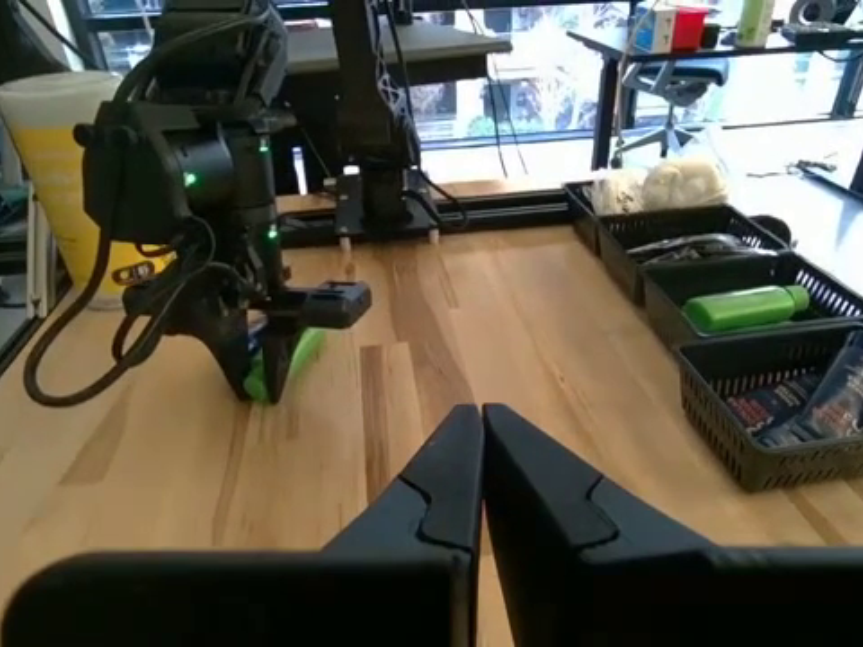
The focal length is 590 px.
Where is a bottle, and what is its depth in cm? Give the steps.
Location: (757, 306)
Edges: (690, 317), (807, 299)
Size in pixels = sqrt((807 - 690)^2 + (317 - 299)^2) = 118 px
Physical size ≈ 10.0 cm
Distance from the camera = focal length * physical size / size in pixels = 590 * 10.0 / 118 = 50.0 cm
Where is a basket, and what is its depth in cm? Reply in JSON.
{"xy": [849, 459], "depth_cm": 35.8}
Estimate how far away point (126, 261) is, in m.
0.58
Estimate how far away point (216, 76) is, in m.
0.36
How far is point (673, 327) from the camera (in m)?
0.48
